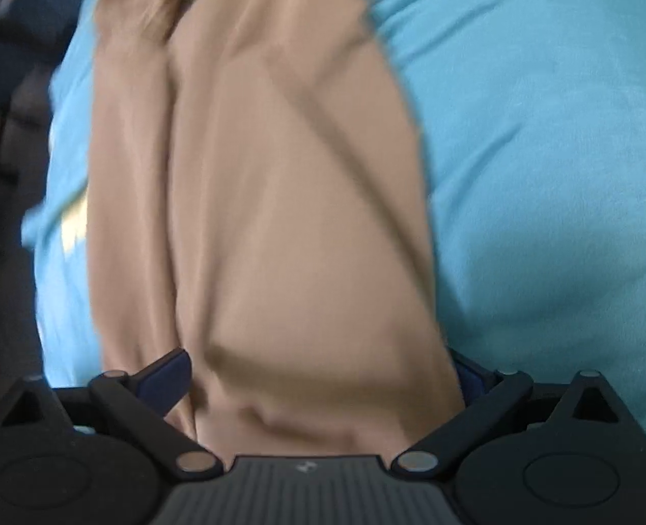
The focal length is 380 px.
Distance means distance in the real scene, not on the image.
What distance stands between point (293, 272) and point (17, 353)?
5.070 feet

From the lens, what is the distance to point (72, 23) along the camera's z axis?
2.550 ft

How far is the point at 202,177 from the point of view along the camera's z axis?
0.595 ft

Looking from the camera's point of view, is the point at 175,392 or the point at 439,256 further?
the point at 439,256

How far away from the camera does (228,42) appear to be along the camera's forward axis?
0.604 ft

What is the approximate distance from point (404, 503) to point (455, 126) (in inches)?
6.34

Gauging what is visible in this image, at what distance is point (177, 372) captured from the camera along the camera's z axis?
11.5 centimetres

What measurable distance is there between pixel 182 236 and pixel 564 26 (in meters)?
0.244

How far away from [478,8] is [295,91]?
119 millimetres

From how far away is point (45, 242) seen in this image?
0.293 meters

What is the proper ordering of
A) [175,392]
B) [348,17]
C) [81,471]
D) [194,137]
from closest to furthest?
[81,471]
[175,392]
[348,17]
[194,137]

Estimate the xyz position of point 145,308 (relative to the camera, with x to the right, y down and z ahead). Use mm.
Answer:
(-104, 27, 205)

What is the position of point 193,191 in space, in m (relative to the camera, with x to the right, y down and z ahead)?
(-0.067, -0.037, 0.186)

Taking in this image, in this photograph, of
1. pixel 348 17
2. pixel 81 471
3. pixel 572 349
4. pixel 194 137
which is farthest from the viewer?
pixel 194 137

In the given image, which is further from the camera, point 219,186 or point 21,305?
point 21,305

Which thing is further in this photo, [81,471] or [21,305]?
[21,305]

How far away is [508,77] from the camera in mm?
157

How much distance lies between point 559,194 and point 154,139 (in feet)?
0.721

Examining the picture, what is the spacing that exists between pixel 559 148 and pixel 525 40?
0.214 feet

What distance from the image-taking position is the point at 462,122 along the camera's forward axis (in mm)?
162

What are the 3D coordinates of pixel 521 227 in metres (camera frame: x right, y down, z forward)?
(0.087, -0.015, 0.149)

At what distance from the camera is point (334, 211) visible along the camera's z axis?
0.499ft

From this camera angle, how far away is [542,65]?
0.497 feet
